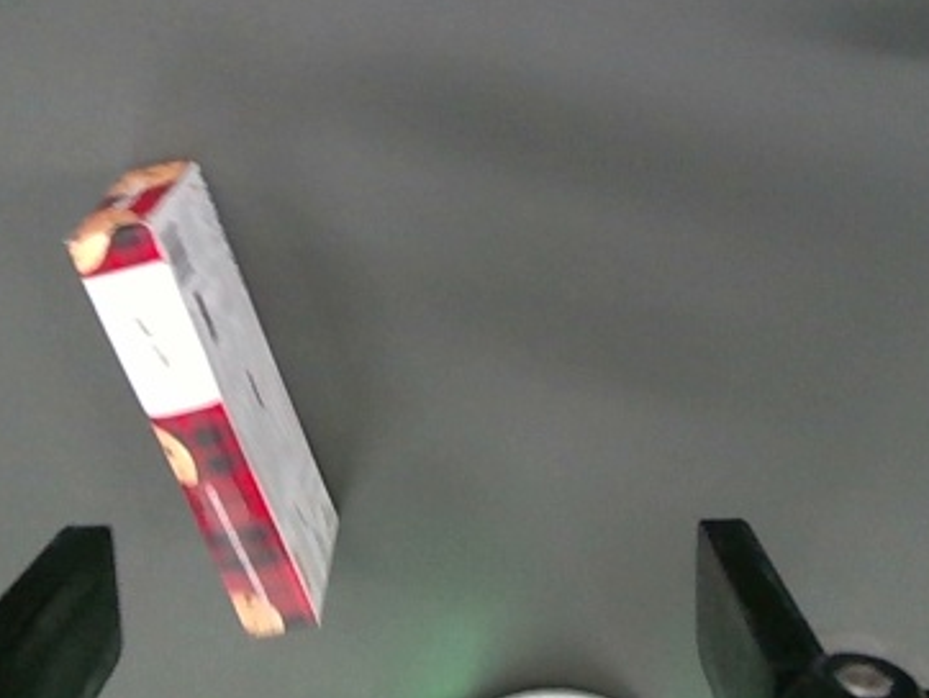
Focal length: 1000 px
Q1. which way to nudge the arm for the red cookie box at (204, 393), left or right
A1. left

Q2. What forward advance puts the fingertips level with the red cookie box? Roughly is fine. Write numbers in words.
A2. thirty centimetres

